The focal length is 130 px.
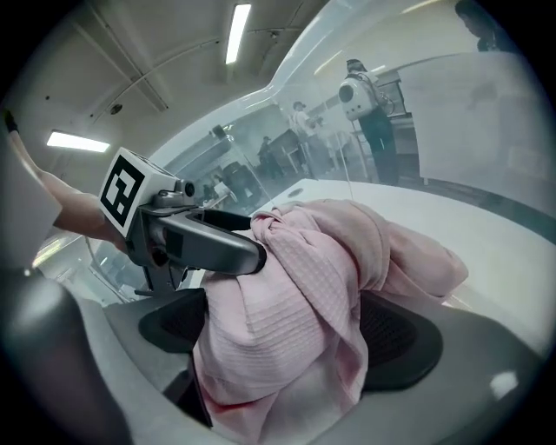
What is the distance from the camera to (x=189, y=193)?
0.153 m

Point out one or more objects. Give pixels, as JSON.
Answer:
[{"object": "pink garment", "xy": [321, 261]}]
